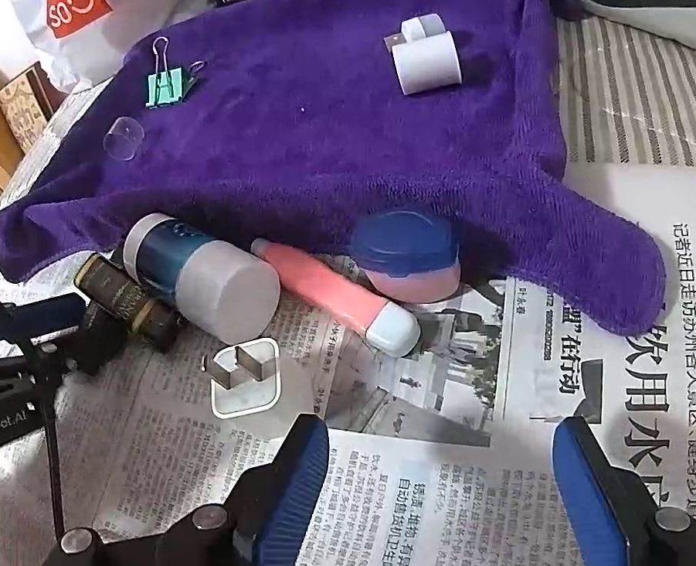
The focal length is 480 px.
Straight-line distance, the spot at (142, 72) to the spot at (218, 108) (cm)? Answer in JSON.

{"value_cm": 12.2}

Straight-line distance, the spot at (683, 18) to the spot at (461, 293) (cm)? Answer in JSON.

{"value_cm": 20.8}

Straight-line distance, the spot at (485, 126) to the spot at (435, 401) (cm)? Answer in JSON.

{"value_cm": 13.2}

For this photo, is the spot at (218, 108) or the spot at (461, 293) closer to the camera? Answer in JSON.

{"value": "spot at (461, 293)"}

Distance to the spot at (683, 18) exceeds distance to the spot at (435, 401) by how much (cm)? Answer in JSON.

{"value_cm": 2.9}

